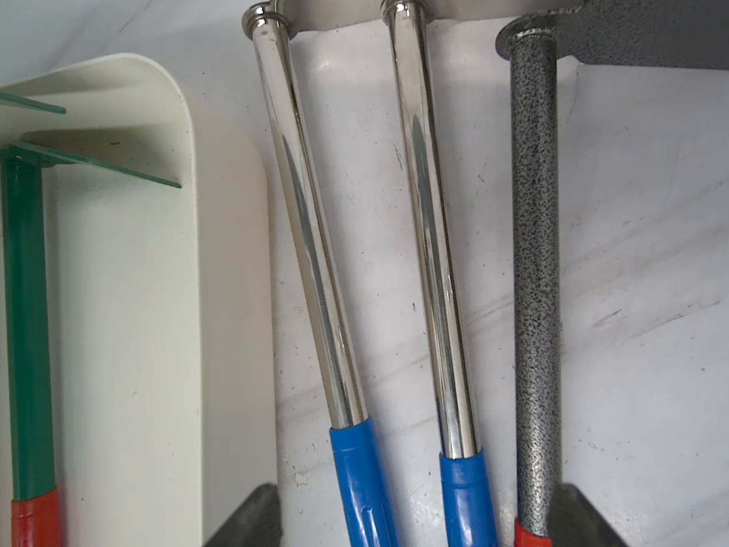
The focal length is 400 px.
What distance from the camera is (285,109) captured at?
0.255 metres

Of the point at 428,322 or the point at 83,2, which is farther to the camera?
the point at 83,2

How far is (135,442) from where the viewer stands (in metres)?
0.310

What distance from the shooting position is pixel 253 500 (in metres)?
0.090

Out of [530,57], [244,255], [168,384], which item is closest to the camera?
[530,57]

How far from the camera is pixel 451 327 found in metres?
0.214

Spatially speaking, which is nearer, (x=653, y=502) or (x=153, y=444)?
(x=653, y=502)

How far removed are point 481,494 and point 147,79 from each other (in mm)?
281

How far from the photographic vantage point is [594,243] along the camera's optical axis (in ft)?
0.672

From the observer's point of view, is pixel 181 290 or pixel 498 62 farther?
pixel 181 290

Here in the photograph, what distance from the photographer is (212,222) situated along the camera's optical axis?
216 mm

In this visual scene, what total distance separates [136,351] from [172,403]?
0.046 m

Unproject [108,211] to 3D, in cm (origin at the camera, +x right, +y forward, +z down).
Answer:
(-18.9, 33.1, -4.3)

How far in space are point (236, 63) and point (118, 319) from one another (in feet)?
0.636

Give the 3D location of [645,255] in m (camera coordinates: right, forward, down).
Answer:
(0.150, 0.195, -0.009)

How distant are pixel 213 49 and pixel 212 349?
0.213 m

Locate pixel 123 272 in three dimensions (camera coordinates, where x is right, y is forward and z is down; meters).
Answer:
(-0.174, 0.322, -0.001)

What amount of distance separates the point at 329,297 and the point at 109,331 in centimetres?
18.6

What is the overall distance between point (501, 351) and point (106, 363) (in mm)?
287

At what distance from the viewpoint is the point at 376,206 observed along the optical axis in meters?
0.255

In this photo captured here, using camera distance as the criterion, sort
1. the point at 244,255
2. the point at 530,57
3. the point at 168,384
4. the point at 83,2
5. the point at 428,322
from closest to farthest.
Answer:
the point at 530,57 < the point at 428,322 < the point at 244,255 < the point at 168,384 < the point at 83,2

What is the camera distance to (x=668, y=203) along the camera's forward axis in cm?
19.2

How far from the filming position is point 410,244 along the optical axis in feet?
0.804
